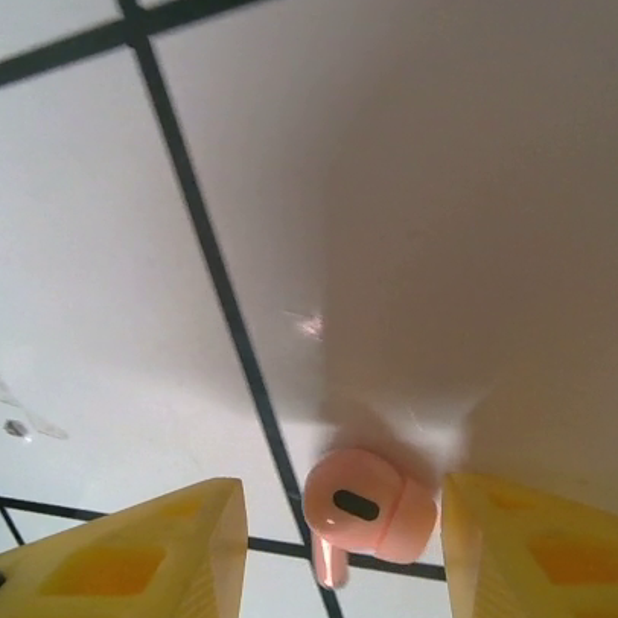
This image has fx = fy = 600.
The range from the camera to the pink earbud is 3.7 inches.
